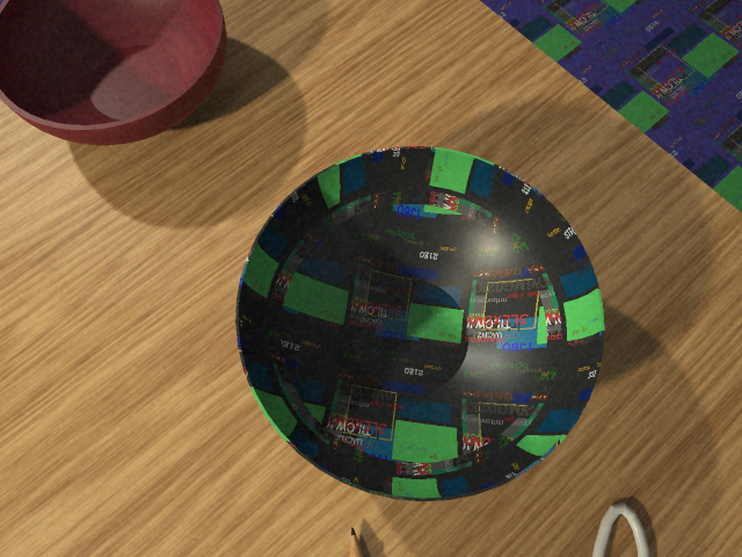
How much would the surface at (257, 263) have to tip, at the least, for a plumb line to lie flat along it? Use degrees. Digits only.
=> 10
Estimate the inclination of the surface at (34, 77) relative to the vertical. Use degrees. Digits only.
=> 46
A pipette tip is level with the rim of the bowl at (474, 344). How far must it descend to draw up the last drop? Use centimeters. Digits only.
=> 6.2
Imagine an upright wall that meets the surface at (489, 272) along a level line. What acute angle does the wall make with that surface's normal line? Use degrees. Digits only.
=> 37
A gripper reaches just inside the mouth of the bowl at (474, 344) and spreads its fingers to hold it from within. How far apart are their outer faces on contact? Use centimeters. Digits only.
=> 16.6
